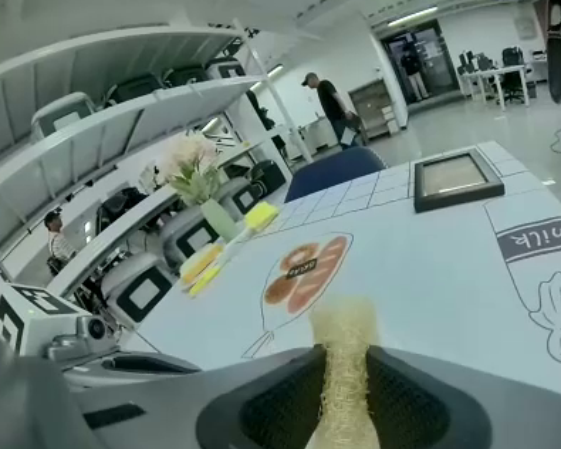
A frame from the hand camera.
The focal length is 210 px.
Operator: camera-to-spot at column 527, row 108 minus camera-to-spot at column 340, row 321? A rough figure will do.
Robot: 1666 mm
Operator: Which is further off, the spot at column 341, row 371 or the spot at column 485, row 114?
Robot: The spot at column 485, row 114
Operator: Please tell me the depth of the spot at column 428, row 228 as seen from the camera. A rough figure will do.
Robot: 199 mm
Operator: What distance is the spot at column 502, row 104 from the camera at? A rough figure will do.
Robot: 2162 mm
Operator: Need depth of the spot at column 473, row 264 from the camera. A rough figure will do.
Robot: 127 mm
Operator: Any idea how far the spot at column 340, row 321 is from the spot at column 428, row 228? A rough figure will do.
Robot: 172 mm
